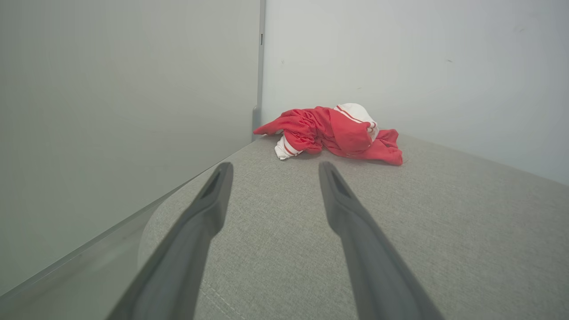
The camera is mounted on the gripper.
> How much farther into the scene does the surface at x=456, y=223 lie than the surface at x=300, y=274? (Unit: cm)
About 4.3 centimetres
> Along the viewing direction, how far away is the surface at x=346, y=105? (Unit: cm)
About 46.2 centimetres
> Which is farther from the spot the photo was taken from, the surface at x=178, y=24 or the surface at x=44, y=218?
The surface at x=178, y=24
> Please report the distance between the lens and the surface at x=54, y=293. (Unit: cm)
About 44.9 centimetres
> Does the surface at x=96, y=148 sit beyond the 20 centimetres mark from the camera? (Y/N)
Y
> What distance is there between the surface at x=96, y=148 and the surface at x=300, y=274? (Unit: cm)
About 51.6 centimetres
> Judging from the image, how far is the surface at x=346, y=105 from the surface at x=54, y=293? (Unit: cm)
About 76.8 centimetres
